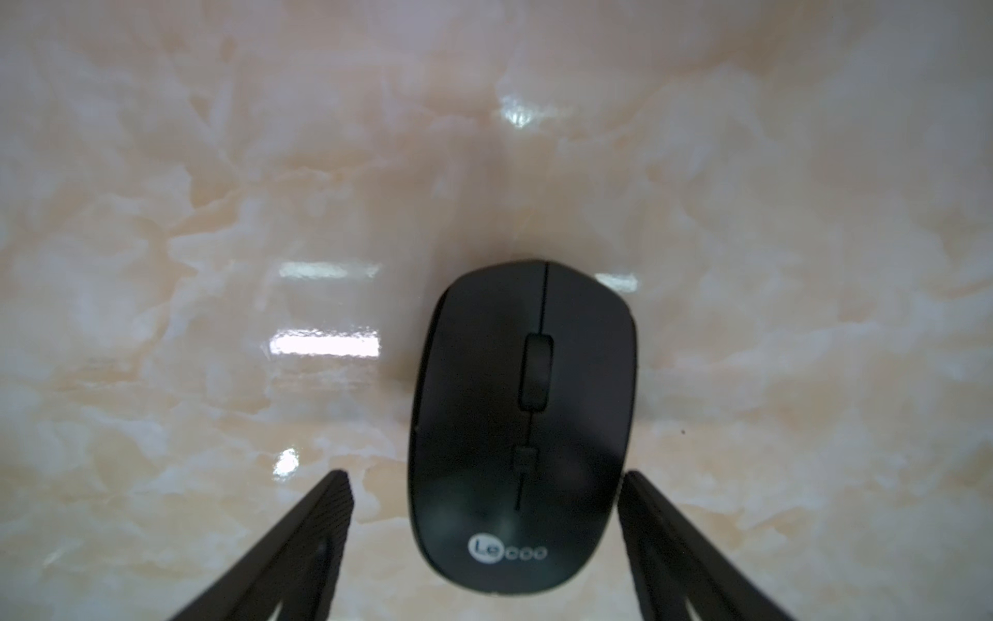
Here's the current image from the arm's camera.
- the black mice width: 5.6 centimetres
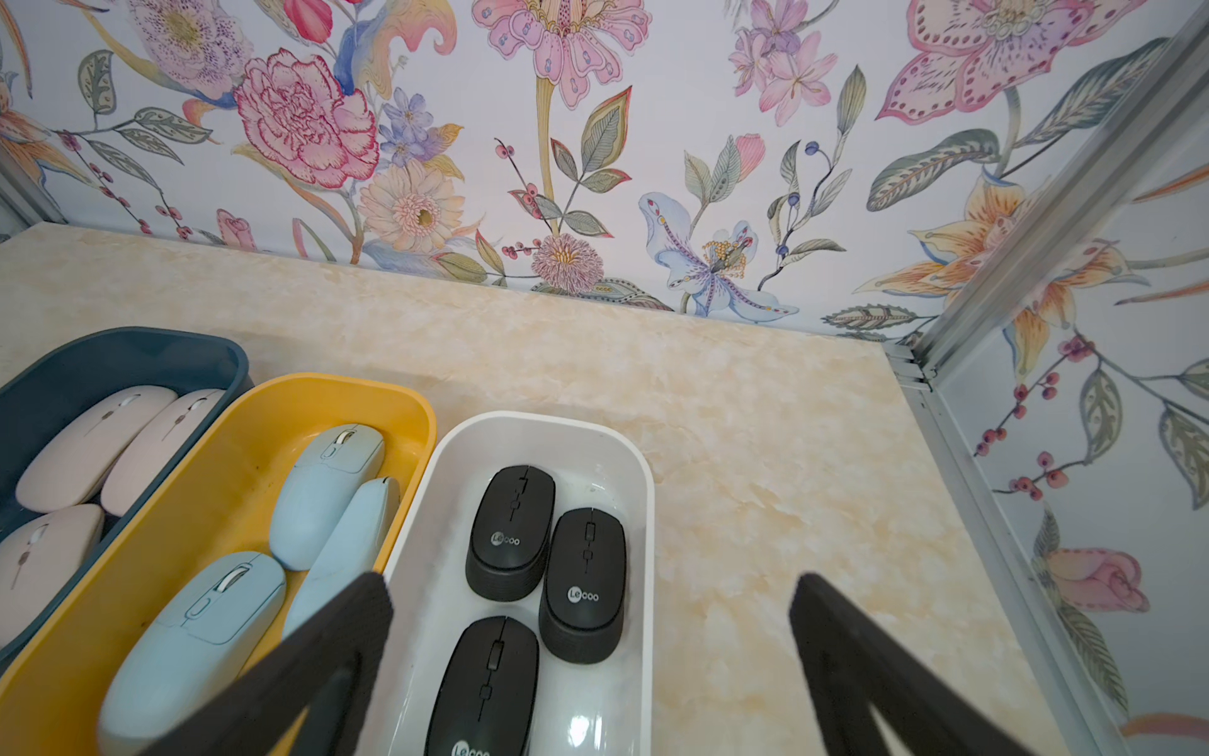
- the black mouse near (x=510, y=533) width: 5.7 centimetres
